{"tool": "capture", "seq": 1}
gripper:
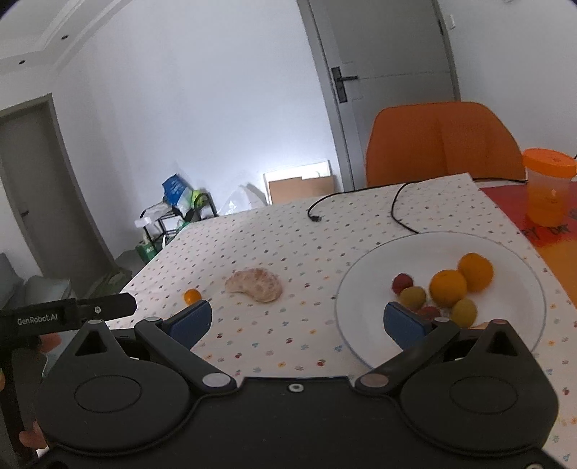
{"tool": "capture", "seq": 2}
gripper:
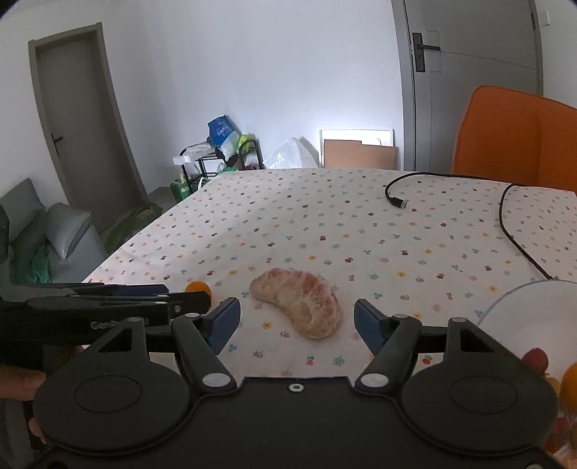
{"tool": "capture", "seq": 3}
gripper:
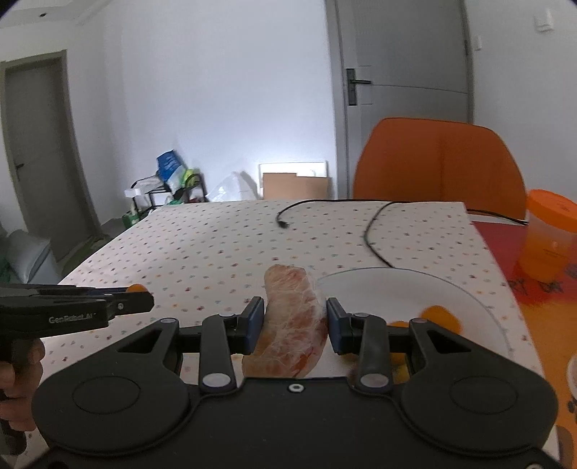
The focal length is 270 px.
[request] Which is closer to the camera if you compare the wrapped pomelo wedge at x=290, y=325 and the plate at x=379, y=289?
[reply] the wrapped pomelo wedge
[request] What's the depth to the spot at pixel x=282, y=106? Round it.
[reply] approximately 159 centimeters
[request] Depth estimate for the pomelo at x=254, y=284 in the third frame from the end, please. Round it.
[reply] approximately 35 centimeters
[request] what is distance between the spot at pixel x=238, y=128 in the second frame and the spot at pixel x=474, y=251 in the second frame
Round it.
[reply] approximately 193 centimeters
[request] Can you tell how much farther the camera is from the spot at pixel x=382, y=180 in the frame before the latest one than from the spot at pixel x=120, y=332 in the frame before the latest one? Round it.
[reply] approximately 33 centimeters
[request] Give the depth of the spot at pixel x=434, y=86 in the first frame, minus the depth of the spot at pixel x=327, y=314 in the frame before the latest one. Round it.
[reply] 115 centimeters
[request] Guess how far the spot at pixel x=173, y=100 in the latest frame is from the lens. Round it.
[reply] approximately 170 centimeters
